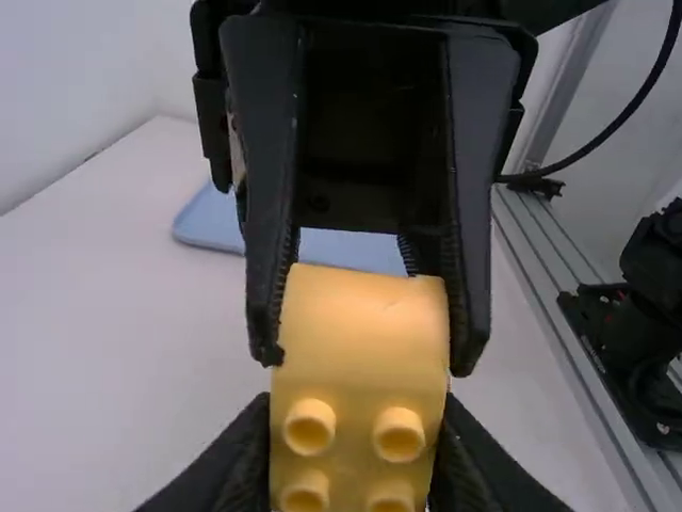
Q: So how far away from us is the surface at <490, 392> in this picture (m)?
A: 0.421 meters
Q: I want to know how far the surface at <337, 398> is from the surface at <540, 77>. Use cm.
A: 93.9 centimeters
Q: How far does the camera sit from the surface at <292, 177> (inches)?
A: 3.2 inches
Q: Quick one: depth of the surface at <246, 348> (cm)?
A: 40.3 centimeters
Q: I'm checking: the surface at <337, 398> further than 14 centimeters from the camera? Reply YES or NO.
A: NO
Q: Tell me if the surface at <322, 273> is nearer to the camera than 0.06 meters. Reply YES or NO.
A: NO
